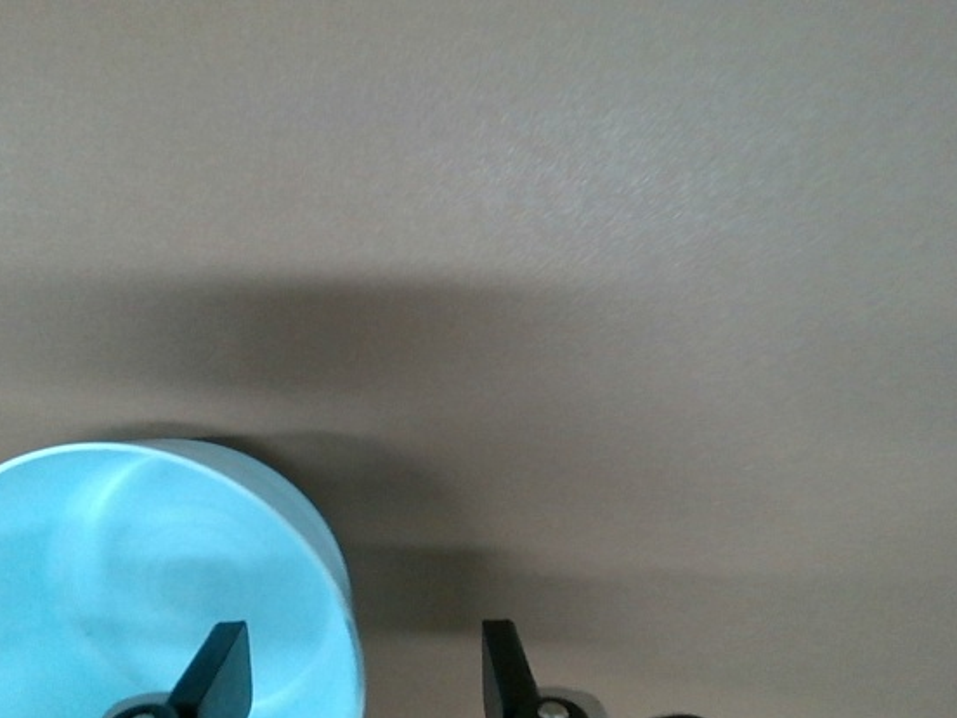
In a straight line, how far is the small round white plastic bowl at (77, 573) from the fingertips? 94 mm.
